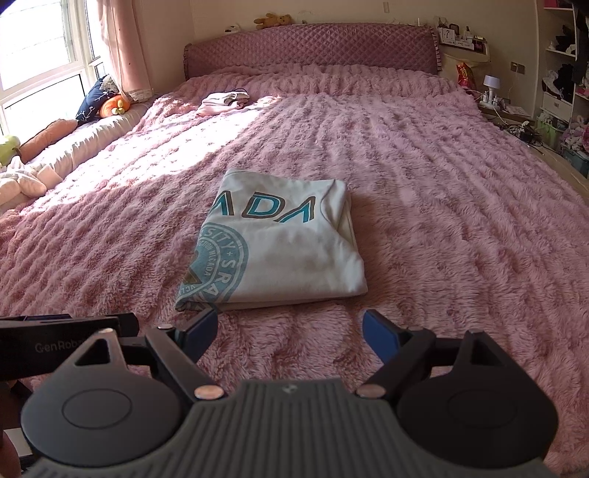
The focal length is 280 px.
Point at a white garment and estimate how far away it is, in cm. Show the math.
Location: (277, 241)
Edge pixels: (197, 242), (352, 229)
Apparent span = sqrt((352 - 197)**2 + (242 - 229)**2) = 156 px
Actual span ~ 23.7 cm
Distance = focal length * actual span / apparent span = 280 * 23.7 / 156 = 42.5 cm
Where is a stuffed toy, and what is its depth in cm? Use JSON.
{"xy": [271, 20], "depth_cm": 171.0}
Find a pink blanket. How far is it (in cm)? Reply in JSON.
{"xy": [471, 234], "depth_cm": 39.2}
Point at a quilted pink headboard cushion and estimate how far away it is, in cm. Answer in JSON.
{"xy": [401, 47], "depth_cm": 150.3}
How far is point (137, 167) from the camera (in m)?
0.794
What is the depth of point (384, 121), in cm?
90.5
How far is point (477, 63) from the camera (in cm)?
135.6
